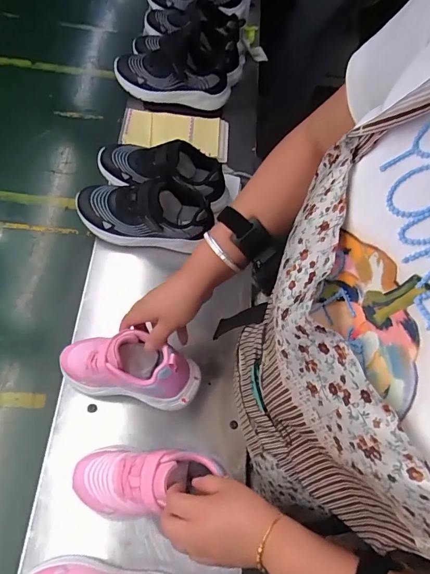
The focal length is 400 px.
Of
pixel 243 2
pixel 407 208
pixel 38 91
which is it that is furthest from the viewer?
pixel 243 2

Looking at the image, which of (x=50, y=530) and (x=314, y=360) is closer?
(x=314, y=360)

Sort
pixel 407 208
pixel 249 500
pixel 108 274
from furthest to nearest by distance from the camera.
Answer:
pixel 108 274
pixel 249 500
pixel 407 208

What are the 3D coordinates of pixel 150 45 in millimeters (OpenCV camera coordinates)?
(-127, -478, 791)

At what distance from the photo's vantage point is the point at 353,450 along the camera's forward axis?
0.215 meters

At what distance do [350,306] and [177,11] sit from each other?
2.893 ft

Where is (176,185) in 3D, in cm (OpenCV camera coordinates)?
(-6.2, -16.3, 64.5)

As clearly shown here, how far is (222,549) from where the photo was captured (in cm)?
37.5

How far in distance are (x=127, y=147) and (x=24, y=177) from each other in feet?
1.009

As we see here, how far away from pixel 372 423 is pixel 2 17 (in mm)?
1145

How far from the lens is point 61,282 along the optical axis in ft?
2.100

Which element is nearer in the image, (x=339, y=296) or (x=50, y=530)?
(x=339, y=296)

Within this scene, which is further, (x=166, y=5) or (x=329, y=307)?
(x=166, y=5)

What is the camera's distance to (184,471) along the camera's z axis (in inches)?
19.45

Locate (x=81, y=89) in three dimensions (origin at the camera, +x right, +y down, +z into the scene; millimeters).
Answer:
(-280, -414, 838)

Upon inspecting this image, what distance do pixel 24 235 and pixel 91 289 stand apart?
0.172m

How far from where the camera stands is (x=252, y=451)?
436 millimetres

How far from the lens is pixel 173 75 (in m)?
0.750

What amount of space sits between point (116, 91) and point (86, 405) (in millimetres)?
602

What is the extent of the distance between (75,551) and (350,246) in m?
0.495

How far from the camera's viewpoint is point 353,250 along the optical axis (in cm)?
23.0

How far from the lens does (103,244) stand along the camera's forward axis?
65.3 centimetres

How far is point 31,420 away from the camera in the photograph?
0.573m
